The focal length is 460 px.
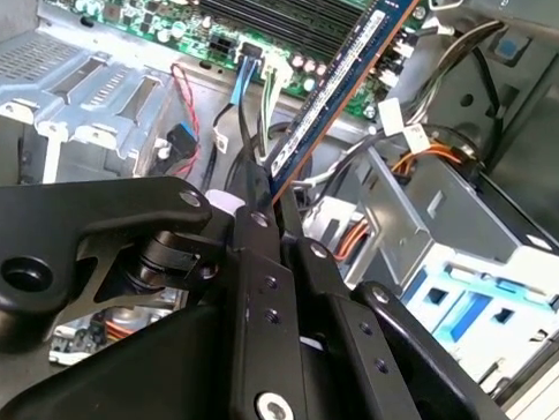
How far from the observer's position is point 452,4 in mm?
292

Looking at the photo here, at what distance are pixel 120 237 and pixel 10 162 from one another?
0.285 metres

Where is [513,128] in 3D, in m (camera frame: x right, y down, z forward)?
(0.181, -0.063, 0.365)

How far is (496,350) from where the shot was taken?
0.852 feet

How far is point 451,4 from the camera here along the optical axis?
0.292 meters

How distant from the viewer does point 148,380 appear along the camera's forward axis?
66 millimetres

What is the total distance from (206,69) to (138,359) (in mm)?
292

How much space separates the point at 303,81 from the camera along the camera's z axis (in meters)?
0.327

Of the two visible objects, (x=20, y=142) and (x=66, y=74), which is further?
(x=20, y=142)

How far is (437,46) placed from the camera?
0.330m

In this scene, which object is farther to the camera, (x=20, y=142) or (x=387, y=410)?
(x=20, y=142)

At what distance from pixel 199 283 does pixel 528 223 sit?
0.775ft

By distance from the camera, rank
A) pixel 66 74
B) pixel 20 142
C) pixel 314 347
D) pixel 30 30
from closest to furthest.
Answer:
pixel 314 347
pixel 66 74
pixel 30 30
pixel 20 142

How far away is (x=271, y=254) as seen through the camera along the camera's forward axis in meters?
0.114

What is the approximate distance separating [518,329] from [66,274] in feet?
0.828

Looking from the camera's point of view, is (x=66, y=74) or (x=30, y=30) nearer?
(x=66, y=74)

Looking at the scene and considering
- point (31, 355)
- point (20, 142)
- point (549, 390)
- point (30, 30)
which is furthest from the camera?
point (549, 390)

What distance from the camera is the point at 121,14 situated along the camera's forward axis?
0.299 meters

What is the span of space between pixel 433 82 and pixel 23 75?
26.5 cm

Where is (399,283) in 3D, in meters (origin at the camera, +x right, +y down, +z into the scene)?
(0.064, 0.040, 0.249)

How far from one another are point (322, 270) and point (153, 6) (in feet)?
0.831

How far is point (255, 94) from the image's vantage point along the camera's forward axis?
32.8cm

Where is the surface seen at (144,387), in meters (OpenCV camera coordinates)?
(-0.020, 0.026, 0.065)
